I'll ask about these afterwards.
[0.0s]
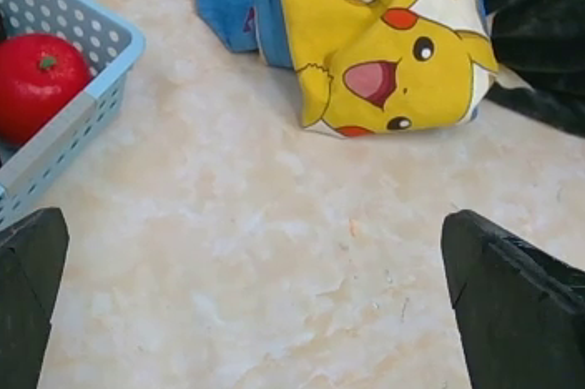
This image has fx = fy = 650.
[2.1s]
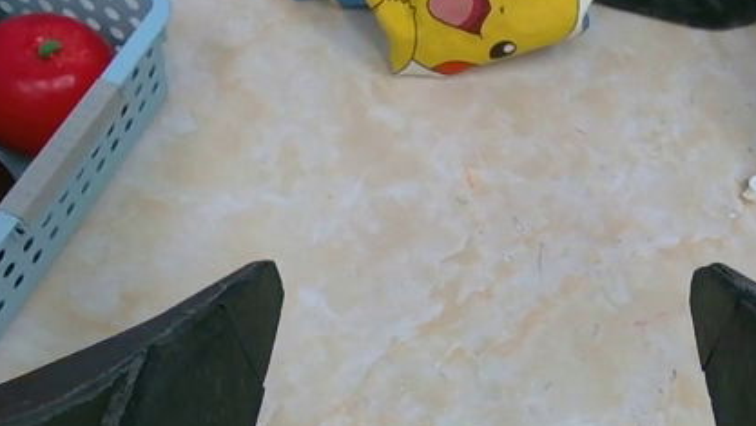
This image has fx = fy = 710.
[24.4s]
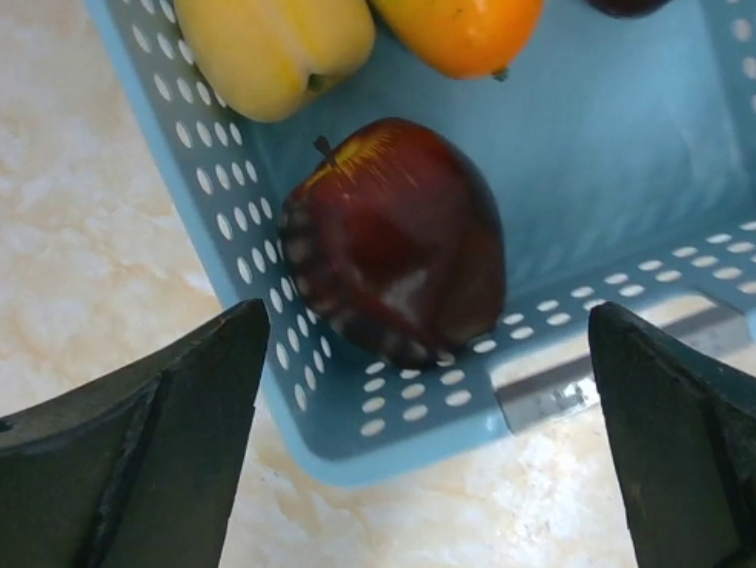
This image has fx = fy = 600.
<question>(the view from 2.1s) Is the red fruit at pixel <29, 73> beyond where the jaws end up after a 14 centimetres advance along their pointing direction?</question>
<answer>yes</answer>
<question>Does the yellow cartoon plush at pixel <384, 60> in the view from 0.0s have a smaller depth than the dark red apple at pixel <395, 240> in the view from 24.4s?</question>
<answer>no</answer>
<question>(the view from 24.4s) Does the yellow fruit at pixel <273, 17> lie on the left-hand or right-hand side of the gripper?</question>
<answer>left</answer>
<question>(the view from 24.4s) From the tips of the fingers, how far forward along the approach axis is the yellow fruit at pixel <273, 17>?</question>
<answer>9.1 centimetres</answer>
